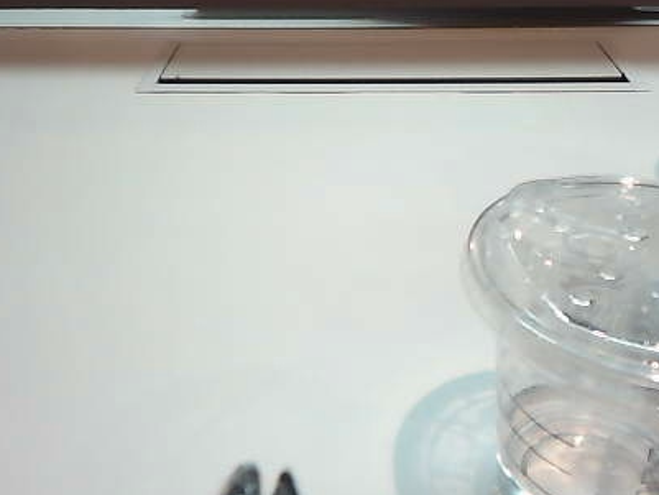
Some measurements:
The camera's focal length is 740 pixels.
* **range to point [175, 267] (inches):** 15.6
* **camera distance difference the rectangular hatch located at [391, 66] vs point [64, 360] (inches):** 11.4
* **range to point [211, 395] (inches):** 12.6
